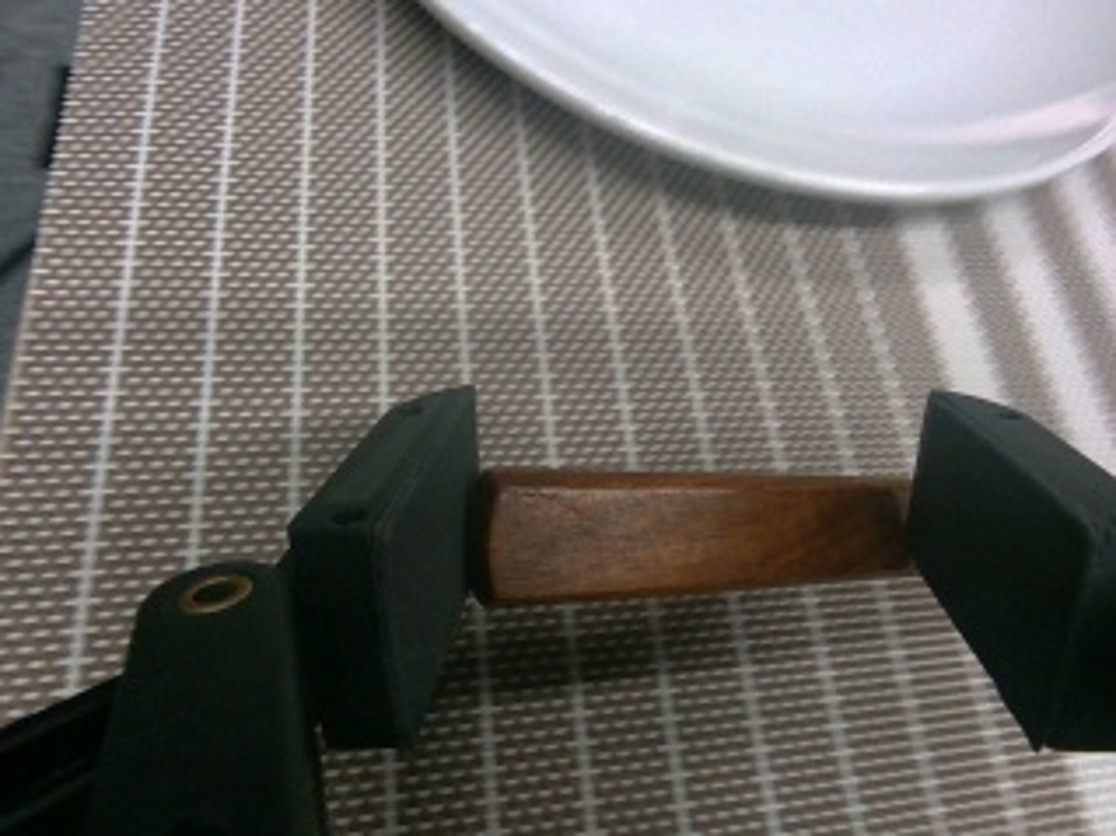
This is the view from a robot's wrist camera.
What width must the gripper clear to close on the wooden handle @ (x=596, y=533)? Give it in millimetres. Approximately 16 millimetres.
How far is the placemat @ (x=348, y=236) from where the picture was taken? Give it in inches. 5.0 inches, roughly.
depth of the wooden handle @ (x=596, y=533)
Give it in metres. Looks like 0.103 metres.
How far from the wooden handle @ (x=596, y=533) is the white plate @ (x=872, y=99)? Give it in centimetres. They're about 12.1 centimetres apart.
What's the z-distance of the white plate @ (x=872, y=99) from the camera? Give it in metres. Somewhere near 0.166 metres.
